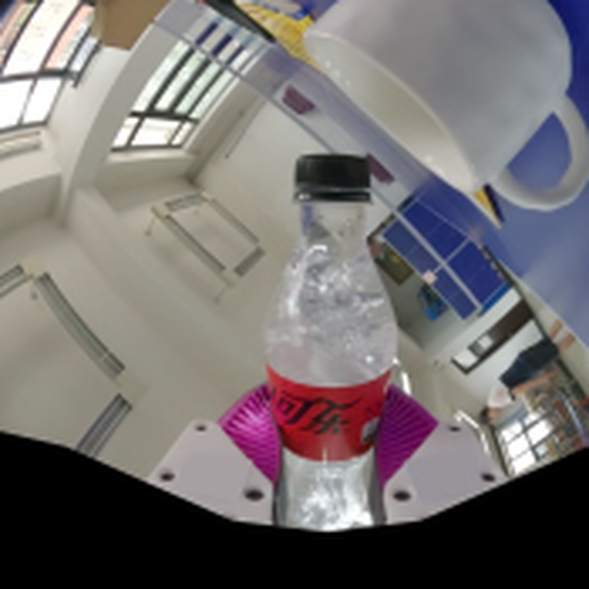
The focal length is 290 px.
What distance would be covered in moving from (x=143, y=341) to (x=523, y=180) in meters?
3.44

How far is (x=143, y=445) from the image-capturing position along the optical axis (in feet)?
6.88

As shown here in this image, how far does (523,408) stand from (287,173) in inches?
361.20

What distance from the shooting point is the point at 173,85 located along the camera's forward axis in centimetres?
348.1

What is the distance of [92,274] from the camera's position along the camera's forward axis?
2.94 m

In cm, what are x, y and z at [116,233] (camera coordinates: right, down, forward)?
(-207.3, -62.6, 286.9)

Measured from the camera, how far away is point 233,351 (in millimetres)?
3111

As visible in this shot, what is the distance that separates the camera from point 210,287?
4.46 m

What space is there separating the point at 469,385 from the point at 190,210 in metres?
9.20

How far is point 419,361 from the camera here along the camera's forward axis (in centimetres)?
735.4

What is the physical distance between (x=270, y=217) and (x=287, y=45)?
6071 millimetres

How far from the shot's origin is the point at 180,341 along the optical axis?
321.9 cm

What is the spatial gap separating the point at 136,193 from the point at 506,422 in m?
11.07

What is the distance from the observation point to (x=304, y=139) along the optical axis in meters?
5.47

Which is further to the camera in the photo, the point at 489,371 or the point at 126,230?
the point at 489,371

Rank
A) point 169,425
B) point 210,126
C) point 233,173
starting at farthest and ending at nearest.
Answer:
point 233,173 → point 210,126 → point 169,425

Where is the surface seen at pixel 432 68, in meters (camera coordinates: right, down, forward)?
(0.041, -0.068, 0.062)

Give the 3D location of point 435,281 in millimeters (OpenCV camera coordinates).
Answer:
(3166, -258, 6098)

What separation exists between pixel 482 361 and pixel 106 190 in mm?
10133

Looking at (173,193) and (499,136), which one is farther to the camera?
(173,193)

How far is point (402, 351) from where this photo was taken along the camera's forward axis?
7.30 m

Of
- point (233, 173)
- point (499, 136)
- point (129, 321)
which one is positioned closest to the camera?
point (499, 136)

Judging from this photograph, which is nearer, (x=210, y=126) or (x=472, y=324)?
(x=210, y=126)
